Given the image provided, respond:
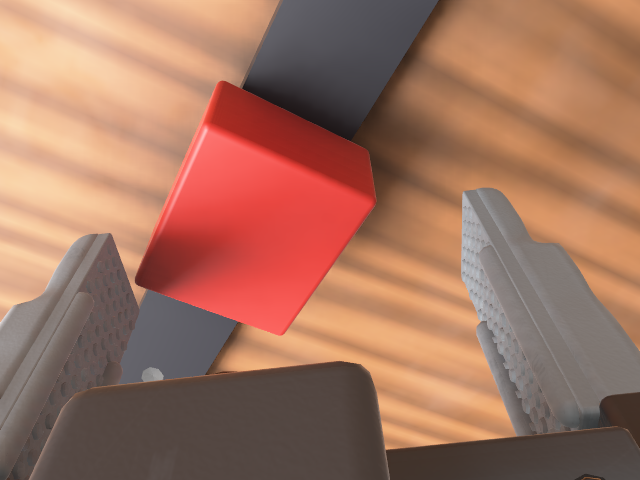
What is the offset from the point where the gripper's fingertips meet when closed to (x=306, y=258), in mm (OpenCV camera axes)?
(4, 1, 3)

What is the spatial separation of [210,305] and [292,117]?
0.062 metres

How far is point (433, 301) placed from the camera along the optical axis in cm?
23.0

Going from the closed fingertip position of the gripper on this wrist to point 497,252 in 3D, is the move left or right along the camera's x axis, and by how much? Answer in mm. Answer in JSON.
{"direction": "right", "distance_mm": 47}

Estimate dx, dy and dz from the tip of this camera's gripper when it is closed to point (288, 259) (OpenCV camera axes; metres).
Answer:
(-0.001, 0.002, 0.003)

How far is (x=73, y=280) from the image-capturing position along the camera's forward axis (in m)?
0.134

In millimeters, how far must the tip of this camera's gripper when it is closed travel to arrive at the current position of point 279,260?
6

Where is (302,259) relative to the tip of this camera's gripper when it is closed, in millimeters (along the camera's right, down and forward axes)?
(3, 2, 3)

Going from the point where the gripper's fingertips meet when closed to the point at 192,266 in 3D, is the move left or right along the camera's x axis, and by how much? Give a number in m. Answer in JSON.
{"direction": "left", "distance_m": 0.029}

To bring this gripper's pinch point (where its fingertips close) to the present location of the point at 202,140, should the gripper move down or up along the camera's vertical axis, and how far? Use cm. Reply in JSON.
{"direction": "up", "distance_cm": 2.8}

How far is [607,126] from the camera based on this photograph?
183mm

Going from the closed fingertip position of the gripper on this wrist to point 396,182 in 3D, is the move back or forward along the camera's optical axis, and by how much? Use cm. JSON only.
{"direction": "forward", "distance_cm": 3.7}

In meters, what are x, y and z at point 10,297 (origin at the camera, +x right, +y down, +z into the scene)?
(-0.125, 0.023, 0.227)

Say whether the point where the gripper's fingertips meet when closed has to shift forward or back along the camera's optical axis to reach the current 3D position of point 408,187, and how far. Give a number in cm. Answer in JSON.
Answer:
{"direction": "forward", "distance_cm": 3.8}

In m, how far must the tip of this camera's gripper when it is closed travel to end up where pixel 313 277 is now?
0.012

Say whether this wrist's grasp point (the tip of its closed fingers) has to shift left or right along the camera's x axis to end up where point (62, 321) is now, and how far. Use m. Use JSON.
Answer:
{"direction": "left", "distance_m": 0.047}

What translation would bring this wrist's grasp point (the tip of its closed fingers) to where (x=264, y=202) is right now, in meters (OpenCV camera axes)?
(-0.007, -0.014, -0.009)

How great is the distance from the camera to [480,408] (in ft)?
0.896

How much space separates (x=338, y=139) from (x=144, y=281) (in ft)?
0.234

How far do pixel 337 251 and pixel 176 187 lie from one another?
1.87 inches
